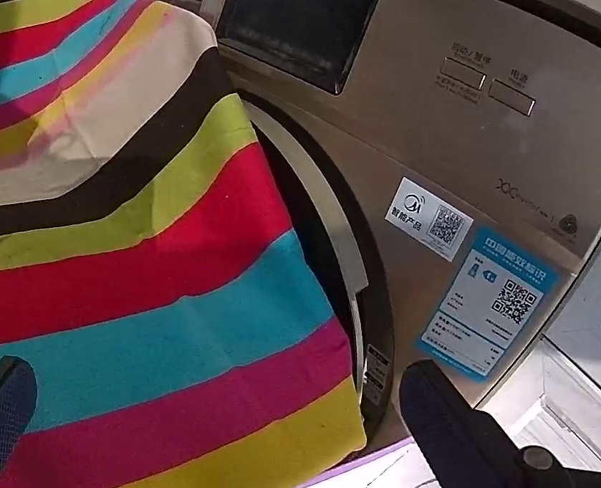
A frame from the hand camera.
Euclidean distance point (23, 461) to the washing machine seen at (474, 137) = 0.311m
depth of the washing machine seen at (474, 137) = 0.262m
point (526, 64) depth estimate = 0.230m
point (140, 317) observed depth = 0.259m
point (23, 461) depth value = 0.160m
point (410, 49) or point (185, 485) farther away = Point (410, 49)
